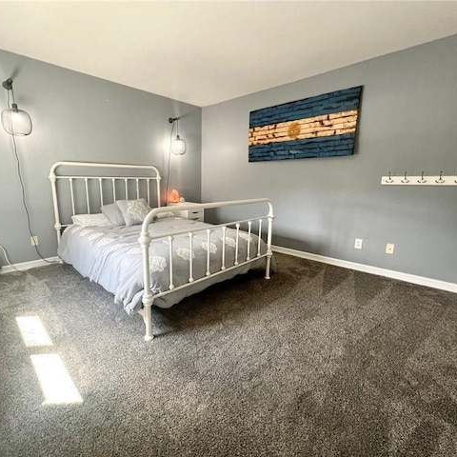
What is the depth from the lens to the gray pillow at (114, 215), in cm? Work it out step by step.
Edge pixels: (107, 204), (119, 225)
True span across the view ≈ 28.4 cm
Span in pixels = sqrt((119 - 107)^2 + (225 - 204)^2) = 24 px
Focal length ≈ 250 px
Depth = focal length * true span / span in pixels = 250 * 28.4 / 24 = 295.8 cm
